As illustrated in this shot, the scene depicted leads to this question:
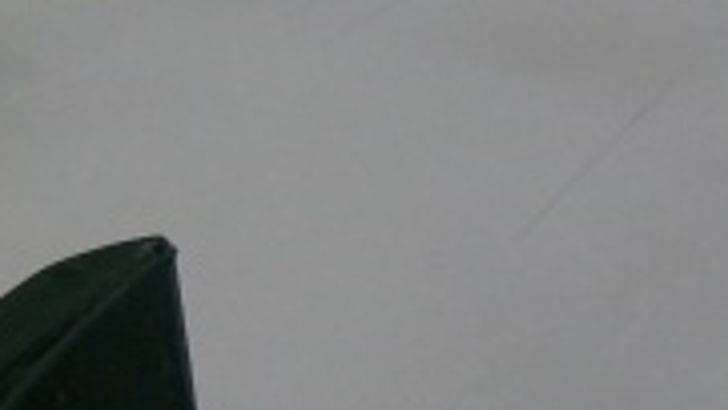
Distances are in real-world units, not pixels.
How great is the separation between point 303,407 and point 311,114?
0.393 ft

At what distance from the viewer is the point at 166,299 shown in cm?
8.9

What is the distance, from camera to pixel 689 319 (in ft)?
0.59

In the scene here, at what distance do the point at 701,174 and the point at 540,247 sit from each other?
53 millimetres

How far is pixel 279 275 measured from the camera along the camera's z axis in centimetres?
21.6

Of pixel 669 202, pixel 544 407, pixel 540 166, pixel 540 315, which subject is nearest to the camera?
pixel 544 407

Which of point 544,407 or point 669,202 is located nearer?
point 544,407

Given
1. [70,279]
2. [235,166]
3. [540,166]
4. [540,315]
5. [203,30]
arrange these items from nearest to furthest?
[70,279], [540,315], [540,166], [235,166], [203,30]

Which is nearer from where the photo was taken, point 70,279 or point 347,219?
point 70,279

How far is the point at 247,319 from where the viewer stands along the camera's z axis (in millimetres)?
205

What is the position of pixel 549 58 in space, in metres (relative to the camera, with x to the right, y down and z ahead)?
(0.062, -0.049, 0.289)

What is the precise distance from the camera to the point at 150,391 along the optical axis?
0.282ft

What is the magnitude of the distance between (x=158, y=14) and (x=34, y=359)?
30.0 cm

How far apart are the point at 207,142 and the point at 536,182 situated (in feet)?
0.33

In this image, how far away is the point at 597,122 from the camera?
252 mm

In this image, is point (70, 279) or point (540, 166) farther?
point (540, 166)

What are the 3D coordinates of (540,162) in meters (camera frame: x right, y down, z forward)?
(0.049, -0.012, 0.239)

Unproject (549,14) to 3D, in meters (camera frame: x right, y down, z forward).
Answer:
(0.068, -0.070, 0.316)

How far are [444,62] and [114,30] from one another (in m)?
0.13

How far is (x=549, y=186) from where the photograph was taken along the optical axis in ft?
0.75

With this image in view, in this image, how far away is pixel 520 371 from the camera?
178 mm

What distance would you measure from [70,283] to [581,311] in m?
0.13

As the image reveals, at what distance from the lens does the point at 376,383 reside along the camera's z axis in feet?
0.60
